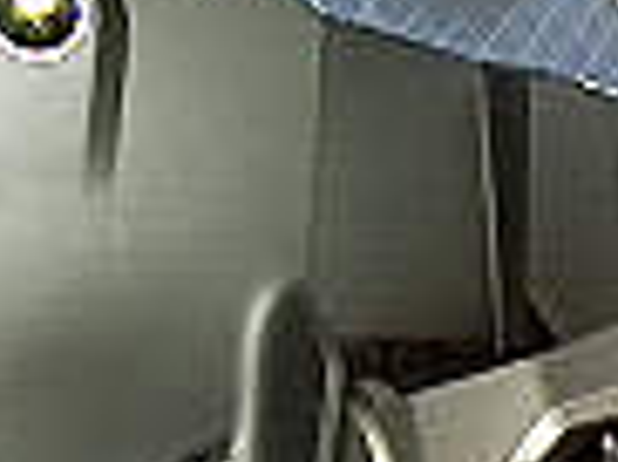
lens-to-point (207, 152) distance:
35.9 centimetres.
farther of point (309, 84) and point (112, 424):
Point (309, 84).
dist point (112, 424) to point (309, 84):
23.5 centimetres.
nearest to cam (point (193, 356)|point (444, 105)):
Point (193, 356).
depth to point (349, 431):
33.5 centimetres.
point (146, 186) camera distance:
34.2 centimetres.
